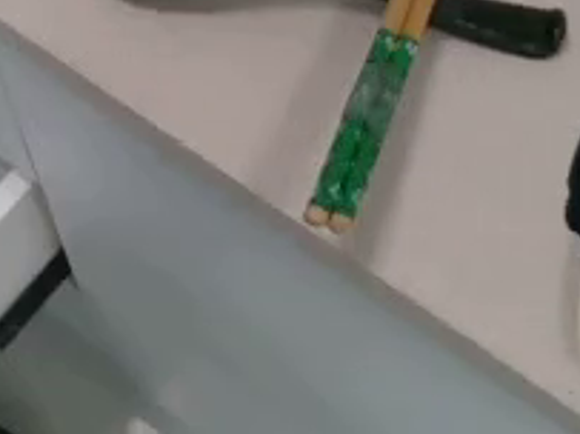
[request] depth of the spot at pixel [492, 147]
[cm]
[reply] 32.0 centimetres, roughly.
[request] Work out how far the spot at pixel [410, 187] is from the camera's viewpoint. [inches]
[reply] The camera is 12.3 inches from the spot at pixel [410, 187].
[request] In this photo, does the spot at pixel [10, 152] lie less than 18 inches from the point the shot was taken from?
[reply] no
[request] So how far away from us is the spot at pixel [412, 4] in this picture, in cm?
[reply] Roughly 31.4 centimetres.
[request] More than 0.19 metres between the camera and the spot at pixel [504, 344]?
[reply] yes
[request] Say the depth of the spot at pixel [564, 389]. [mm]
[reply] It's 296 millimetres away.
